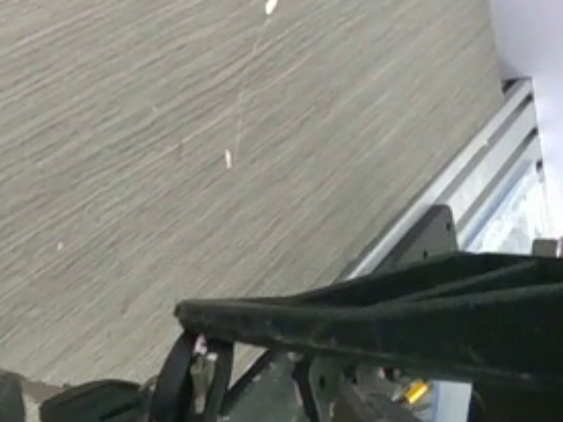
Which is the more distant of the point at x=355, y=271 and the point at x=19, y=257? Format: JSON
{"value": "point at x=355, y=271"}
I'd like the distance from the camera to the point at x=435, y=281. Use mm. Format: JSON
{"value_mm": 210}
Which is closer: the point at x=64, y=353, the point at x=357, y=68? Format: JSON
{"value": "point at x=64, y=353"}
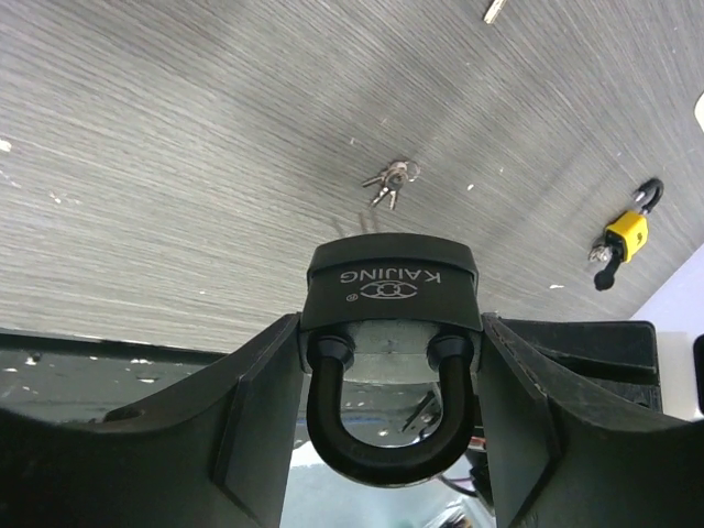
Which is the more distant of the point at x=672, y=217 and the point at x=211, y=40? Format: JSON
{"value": "point at x=672, y=217"}
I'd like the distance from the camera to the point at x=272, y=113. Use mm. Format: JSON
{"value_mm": 251}
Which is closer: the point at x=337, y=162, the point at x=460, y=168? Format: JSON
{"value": "point at x=337, y=162"}
